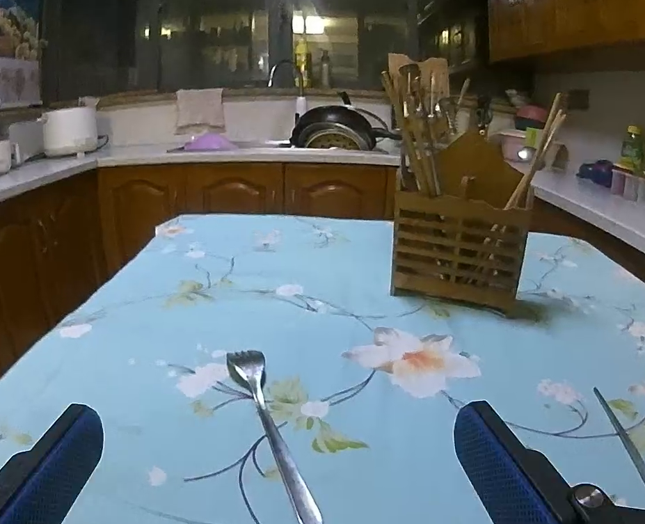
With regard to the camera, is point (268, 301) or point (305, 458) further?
point (268, 301)

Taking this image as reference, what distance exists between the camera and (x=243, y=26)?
1.908 m

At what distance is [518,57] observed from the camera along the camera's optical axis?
1.590 meters

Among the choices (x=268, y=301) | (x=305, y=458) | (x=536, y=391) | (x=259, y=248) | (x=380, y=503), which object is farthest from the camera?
(x=259, y=248)

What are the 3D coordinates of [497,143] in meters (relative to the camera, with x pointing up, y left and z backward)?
(0.552, -0.826, -1.839)

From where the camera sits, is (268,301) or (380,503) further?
(268,301)

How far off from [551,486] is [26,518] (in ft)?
0.341

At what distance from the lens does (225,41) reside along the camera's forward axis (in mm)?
1927

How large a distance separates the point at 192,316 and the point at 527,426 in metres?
0.310

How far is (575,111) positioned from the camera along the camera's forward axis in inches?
63.15

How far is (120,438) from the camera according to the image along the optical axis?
0.231 meters

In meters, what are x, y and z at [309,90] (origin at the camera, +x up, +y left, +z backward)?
(0.772, 0.043, -1.833)

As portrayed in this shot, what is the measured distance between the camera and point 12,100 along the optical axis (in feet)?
5.380

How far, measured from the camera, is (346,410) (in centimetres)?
28.2

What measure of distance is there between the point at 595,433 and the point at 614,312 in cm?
26.0

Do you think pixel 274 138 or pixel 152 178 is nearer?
pixel 152 178

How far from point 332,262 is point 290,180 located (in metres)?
0.948

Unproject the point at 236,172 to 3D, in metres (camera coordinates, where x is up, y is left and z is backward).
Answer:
(0.312, 0.294, -1.444)

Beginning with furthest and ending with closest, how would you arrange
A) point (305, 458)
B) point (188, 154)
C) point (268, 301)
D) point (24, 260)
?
point (188, 154), point (24, 260), point (268, 301), point (305, 458)

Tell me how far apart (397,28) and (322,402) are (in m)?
2.104

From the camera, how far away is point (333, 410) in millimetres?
283

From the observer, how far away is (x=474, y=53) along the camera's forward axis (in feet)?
6.385

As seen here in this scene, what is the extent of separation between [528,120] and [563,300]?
1518mm
